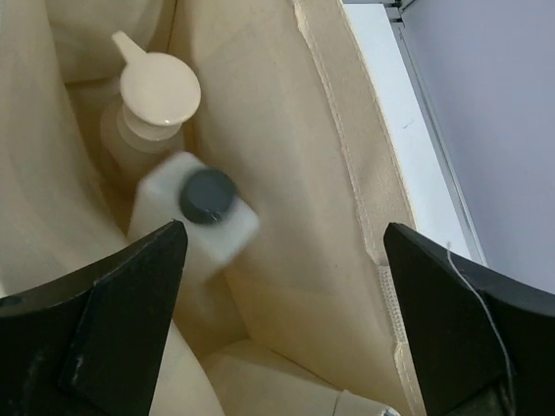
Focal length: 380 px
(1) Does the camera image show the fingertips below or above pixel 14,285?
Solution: above
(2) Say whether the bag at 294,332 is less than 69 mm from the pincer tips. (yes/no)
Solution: no
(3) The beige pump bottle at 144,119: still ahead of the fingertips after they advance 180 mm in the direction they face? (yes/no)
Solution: no
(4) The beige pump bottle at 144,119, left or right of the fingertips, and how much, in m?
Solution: left 0.087 m
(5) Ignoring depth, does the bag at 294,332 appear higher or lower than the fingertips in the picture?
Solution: lower
